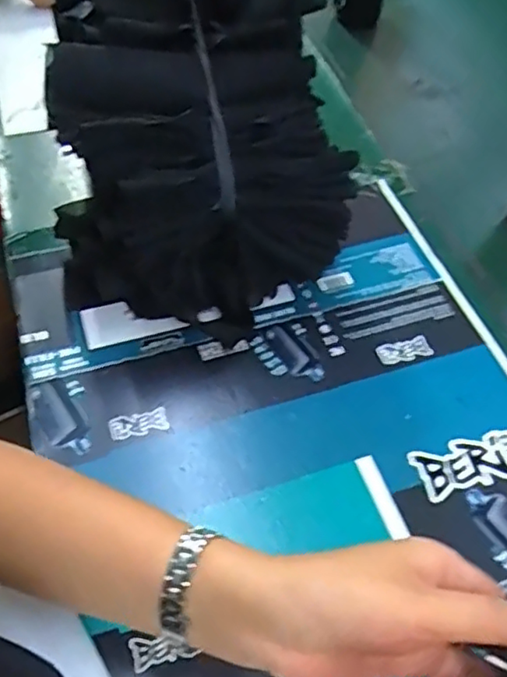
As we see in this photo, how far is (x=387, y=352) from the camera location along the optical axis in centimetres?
51.7

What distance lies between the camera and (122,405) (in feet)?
1.547

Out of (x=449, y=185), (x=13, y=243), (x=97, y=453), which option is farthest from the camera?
(x=449, y=185)

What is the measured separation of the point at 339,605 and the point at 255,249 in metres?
0.259

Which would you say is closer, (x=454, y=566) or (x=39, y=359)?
(x=454, y=566)

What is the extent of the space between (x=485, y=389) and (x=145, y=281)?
11.09 inches

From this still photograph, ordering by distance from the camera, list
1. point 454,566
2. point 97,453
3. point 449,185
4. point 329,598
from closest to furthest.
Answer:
point 329,598 → point 454,566 → point 97,453 → point 449,185

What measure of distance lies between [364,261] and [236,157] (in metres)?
0.198

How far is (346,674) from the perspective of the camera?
295 millimetres

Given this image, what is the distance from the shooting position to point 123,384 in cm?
48.4

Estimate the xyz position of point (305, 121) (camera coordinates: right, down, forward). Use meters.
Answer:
(0.037, -0.154, 0.435)

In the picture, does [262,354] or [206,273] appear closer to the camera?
[206,273]

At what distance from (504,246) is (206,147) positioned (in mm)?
329

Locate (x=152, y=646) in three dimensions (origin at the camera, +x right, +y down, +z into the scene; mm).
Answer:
(-62, 189, 384)

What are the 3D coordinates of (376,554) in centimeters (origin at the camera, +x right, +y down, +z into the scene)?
(5.8, 10.2, 29.8)

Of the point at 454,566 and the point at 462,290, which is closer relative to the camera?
the point at 454,566

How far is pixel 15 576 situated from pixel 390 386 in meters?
0.304

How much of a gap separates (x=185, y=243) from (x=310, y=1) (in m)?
0.193

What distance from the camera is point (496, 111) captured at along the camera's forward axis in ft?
2.290

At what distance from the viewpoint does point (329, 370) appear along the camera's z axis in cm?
50.5

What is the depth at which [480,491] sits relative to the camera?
45.6 centimetres

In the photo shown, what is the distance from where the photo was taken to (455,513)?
17.62 inches

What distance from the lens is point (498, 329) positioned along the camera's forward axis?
53.4 centimetres
